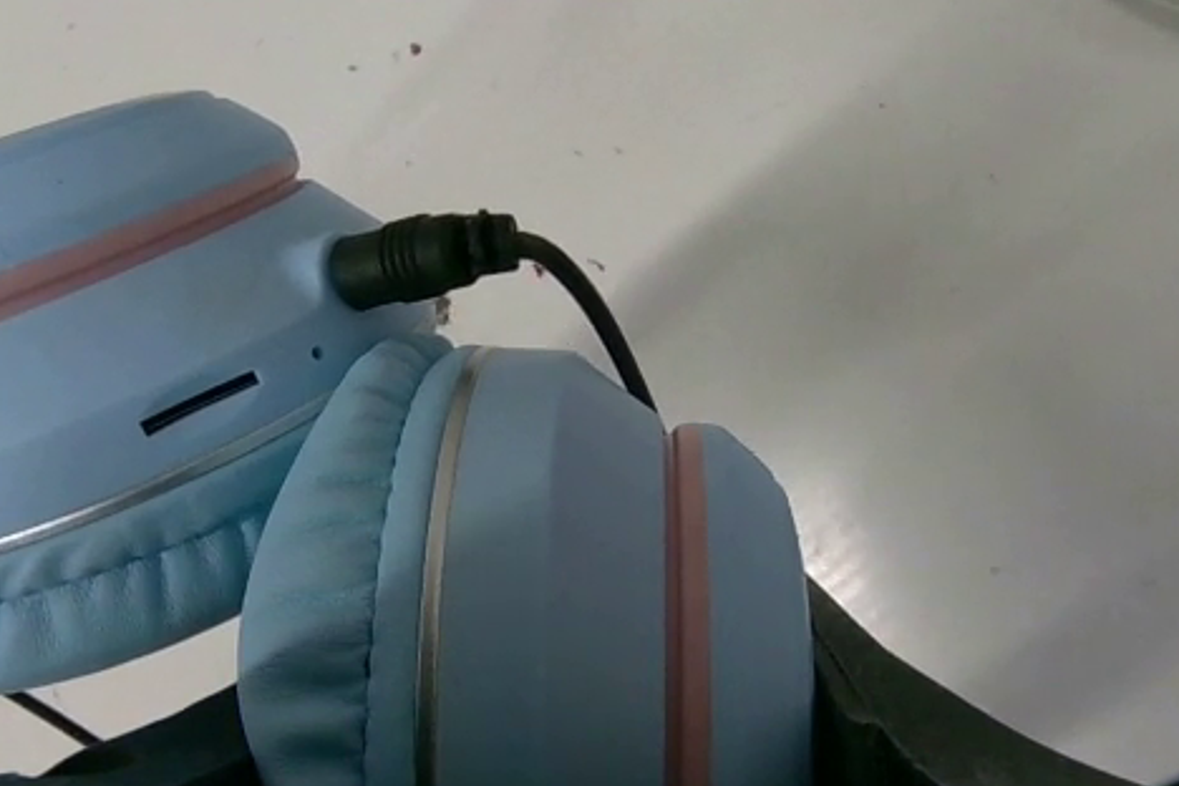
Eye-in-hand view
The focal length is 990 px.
Suppose a robot drags the headphones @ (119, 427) a little to the right. Relative to the image, is that away from the centre or toward the centre? Format: JSON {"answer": "toward the centre"}
With zero at the image's left edge, would a horizontal ruler reading at the headphones exceed one at the black plug? Format: JSON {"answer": "no"}
Suppose the gripper picks items starting from the bottom of the frame and working up. Which of the black plug or the headphones does it pick first? Format: JSON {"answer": "the headphones"}
